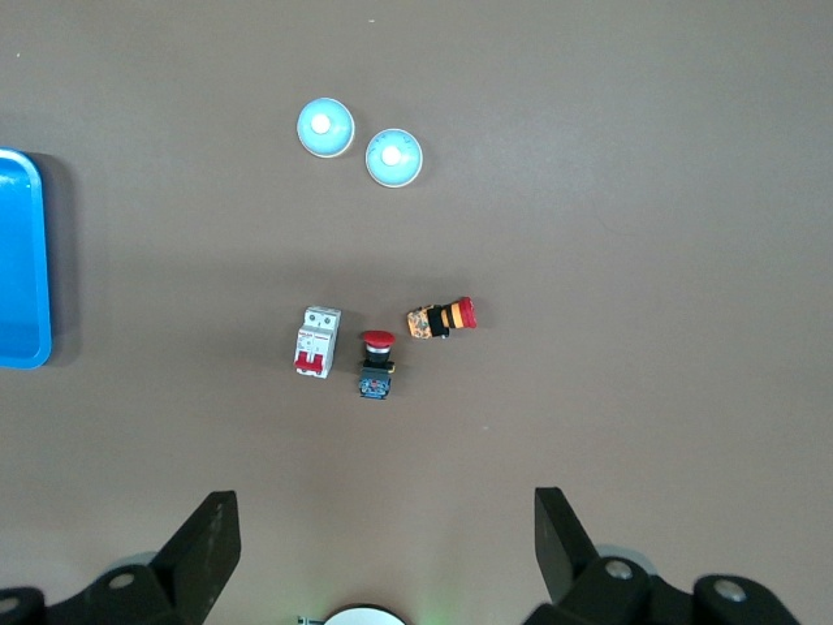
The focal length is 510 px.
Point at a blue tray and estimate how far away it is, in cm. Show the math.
Pixel: (24, 280)
Edges: (26, 156), (26, 367)
Span in the image = 367 - 156 = 211 px
Real span ≈ 25.4 cm
Depth = focal length · real span / span in the image = 510 · 25.4 / 211 = 61.4 cm
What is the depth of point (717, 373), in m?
0.616
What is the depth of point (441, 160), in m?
0.577
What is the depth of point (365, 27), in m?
0.551
